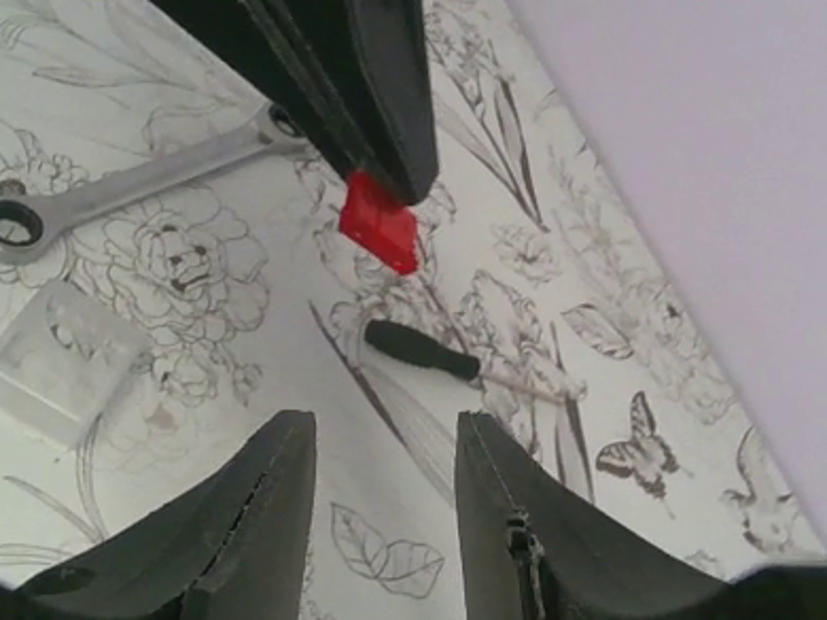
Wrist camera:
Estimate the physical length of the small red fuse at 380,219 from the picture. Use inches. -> 0.7
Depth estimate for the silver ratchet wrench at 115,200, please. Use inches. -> 16.7
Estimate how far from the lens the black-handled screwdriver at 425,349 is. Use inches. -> 19.0
